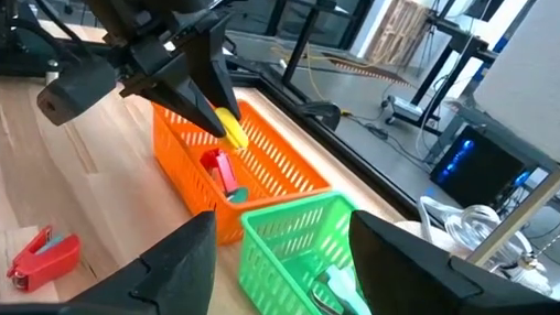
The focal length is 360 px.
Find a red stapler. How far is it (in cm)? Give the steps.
Location: (44, 257)
Opposite edges: (28, 243), (61, 276)
Apparent span = sqrt((61 - 28)^2 + (276 - 243)^2) = 47 px
True span ≈ 2.7 cm
Distance from the camera = focal length * true span / apparent span = 360 * 2.7 / 47 = 20.7 cm
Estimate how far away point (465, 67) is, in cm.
347.9
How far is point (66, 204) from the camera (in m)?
0.265
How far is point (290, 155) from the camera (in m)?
0.341
